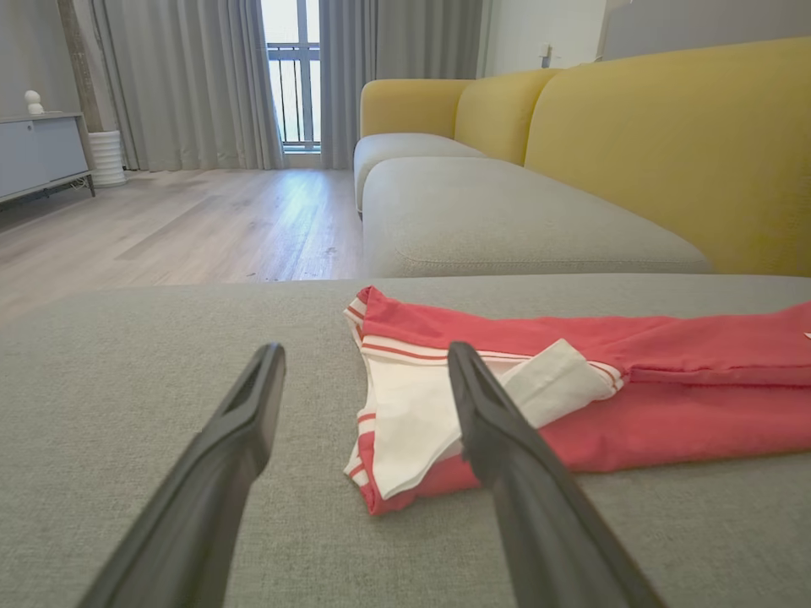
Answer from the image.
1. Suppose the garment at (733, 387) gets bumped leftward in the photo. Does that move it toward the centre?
Yes
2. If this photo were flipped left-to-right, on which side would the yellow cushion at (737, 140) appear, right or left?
Left
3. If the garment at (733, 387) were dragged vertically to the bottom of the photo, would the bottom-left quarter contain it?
No
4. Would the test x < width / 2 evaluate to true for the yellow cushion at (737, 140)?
No
